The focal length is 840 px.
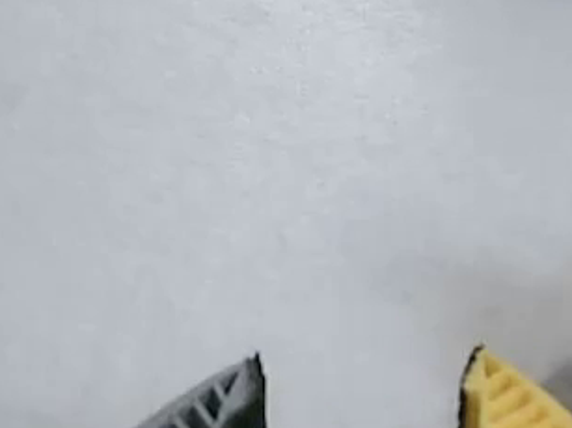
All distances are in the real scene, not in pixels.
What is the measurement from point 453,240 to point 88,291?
13.2 centimetres

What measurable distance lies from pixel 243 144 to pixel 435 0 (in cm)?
13.8

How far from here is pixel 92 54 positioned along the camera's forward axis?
39.8 centimetres

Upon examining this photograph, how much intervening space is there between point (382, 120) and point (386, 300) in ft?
0.320

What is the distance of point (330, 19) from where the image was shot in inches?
16.12

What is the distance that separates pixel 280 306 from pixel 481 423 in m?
0.175

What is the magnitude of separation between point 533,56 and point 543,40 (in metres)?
0.015

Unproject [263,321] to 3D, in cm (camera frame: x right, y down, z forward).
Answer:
(-0.8, 3.6, 28.5)

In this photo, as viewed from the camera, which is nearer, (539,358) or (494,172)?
(539,358)

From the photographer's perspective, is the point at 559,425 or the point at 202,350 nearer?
the point at 559,425

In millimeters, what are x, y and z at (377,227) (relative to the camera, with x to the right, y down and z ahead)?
(34, 5, 312)

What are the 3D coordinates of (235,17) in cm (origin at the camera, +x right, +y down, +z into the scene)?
(-2.5, -9.7, 41.5)

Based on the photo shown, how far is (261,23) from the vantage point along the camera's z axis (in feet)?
1.345

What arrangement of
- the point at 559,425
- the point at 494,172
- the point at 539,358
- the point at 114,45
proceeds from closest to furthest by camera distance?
1. the point at 559,425
2. the point at 539,358
3. the point at 494,172
4. the point at 114,45

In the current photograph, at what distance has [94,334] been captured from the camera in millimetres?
285

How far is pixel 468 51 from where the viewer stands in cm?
38.6

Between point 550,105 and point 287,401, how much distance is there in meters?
0.180

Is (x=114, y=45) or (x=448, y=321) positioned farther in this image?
(x=114, y=45)

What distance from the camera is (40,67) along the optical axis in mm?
393

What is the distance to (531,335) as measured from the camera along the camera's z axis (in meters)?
0.274

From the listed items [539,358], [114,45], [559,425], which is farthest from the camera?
[114,45]

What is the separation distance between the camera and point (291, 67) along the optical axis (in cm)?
38.4

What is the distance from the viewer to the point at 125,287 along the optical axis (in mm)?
298
